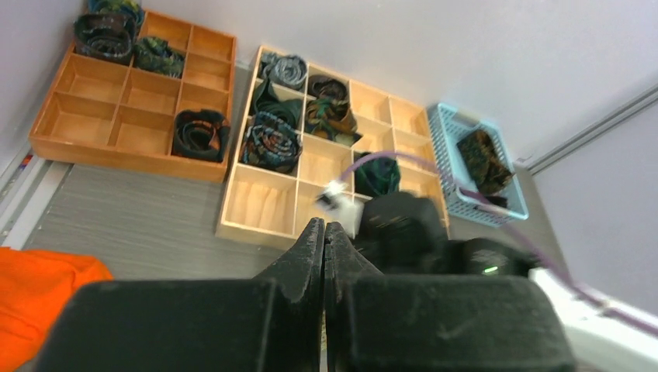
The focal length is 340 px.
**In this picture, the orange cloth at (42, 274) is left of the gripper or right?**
For alignment with the orange cloth, the direction of travel is left.

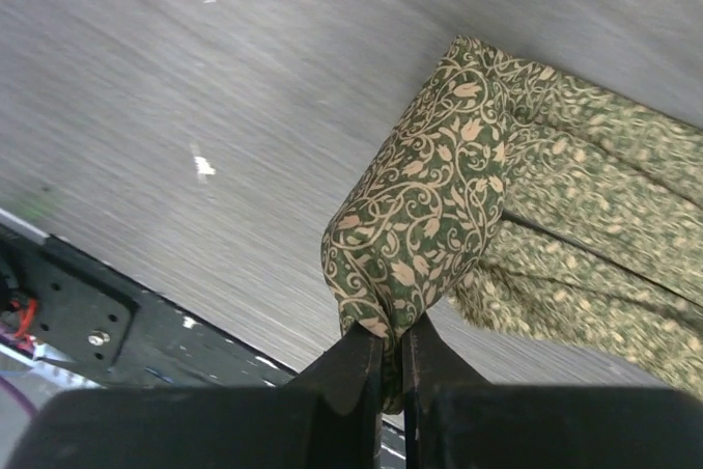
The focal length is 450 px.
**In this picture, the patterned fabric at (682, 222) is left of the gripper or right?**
For alignment with the patterned fabric at (682, 222), the direction of travel is right.

